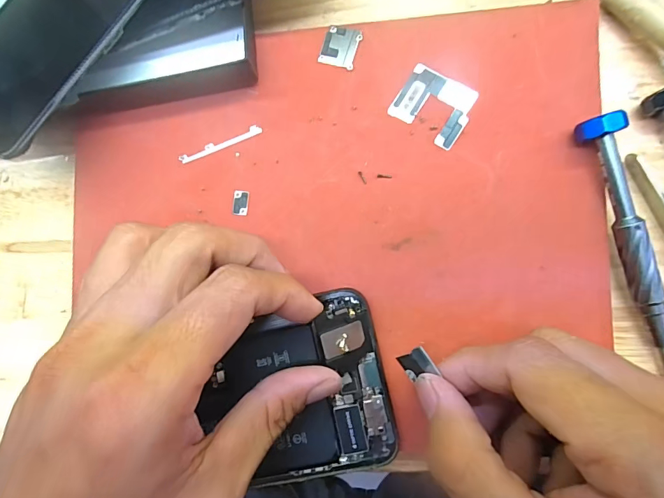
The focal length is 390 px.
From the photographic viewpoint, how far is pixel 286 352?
17.2cm

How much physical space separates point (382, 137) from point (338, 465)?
14.8cm

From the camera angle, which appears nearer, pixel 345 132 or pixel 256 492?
pixel 345 132

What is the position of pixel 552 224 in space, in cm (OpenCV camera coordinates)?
(9.5, -1.1, 16.6)

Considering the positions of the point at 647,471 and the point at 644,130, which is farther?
the point at 644,130

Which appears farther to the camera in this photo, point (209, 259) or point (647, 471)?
point (209, 259)

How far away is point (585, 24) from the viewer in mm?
167

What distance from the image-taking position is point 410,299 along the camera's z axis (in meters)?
0.173

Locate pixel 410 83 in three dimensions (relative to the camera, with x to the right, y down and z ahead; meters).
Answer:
(0.036, -0.076, 0.177)

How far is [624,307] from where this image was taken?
16.8 centimetres

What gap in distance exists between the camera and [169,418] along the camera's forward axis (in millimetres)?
99

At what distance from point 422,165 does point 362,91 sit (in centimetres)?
4.5

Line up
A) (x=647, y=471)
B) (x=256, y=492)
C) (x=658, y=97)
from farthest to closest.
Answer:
(x=256, y=492)
(x=658, y=97)
(x=647, y=471)

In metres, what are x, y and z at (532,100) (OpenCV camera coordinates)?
(0.088, -0.065, 0.169)

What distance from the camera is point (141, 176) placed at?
0.189 metres

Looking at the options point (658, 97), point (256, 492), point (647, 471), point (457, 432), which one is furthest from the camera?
point (256, 492)

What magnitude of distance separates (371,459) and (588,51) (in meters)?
0.200

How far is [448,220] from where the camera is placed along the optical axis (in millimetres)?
172

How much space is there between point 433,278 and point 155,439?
0.122m

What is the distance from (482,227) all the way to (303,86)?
105 millimetres

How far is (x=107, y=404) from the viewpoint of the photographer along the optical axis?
9.3cm

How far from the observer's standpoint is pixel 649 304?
15.6 centimetres

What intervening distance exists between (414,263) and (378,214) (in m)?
0.028
